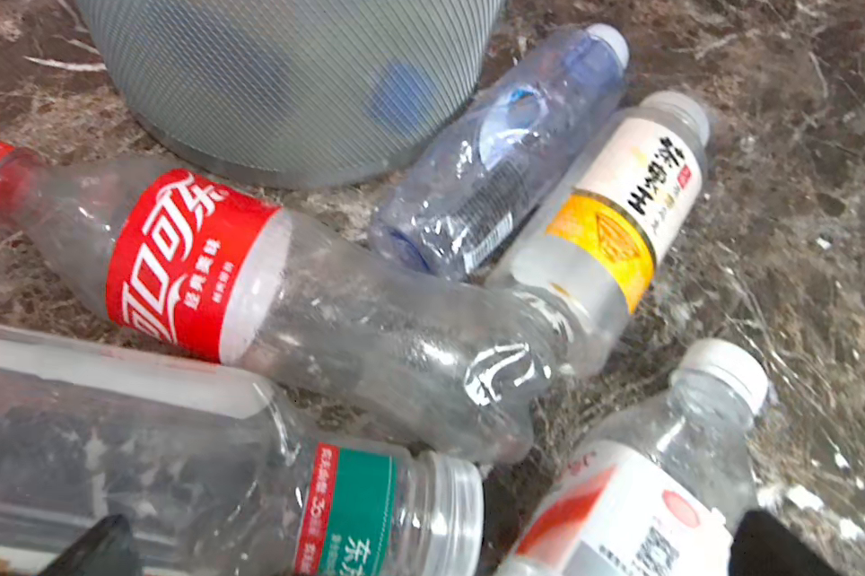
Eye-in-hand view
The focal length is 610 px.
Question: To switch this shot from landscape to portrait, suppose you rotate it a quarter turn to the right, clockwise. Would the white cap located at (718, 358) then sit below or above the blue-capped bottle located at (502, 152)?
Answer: below

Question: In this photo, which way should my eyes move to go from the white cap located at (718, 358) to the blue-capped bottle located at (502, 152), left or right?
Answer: left

